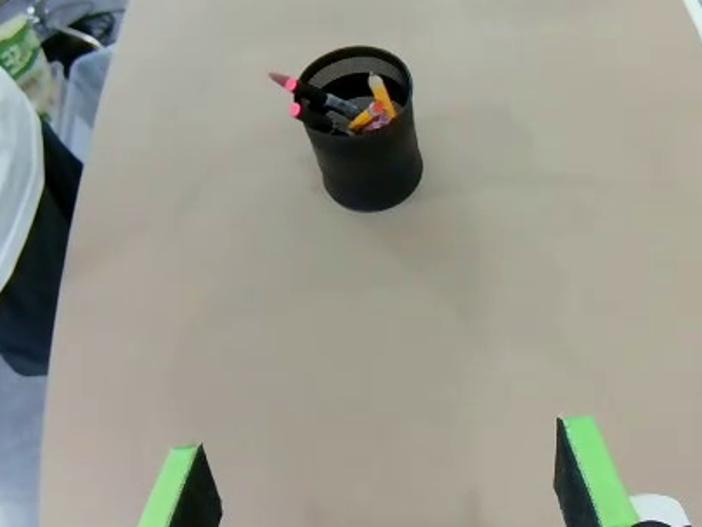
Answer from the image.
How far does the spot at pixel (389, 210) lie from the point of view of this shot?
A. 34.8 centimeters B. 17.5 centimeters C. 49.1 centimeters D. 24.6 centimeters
C
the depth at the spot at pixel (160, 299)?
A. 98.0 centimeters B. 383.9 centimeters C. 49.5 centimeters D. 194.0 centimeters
C
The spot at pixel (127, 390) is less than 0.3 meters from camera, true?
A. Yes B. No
B
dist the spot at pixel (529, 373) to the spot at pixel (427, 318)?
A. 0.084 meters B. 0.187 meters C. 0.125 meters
A
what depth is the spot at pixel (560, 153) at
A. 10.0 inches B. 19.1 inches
B
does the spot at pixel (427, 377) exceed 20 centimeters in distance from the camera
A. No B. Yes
B
